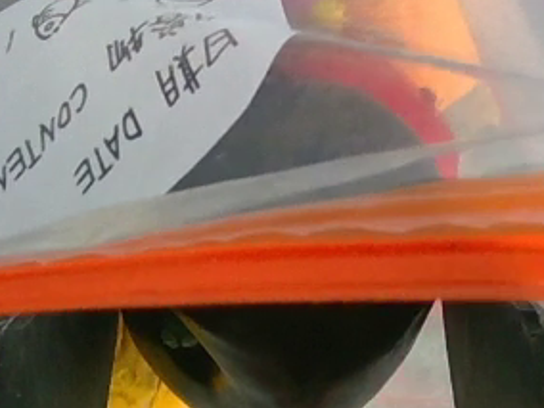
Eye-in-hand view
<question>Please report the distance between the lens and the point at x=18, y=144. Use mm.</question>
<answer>108 mm</answer>
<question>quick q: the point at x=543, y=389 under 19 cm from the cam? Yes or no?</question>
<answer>Yes</answer>
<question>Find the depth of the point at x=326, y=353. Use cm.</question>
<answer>11.5 cm</answer>
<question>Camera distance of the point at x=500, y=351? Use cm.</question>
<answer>10.6 cm</answer>
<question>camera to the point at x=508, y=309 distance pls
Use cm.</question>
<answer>10.3 cm</answer>
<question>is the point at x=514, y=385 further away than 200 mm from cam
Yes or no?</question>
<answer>No</answer>
